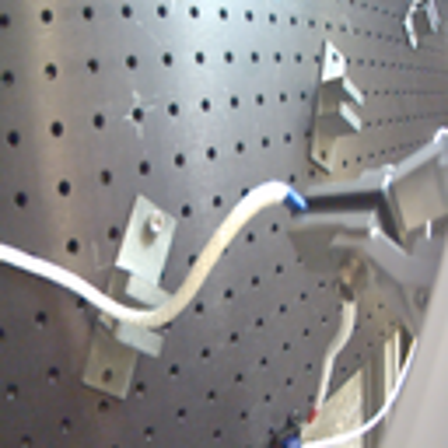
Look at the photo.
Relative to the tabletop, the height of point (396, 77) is 0.0 cm.
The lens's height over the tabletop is 20.3 cm.
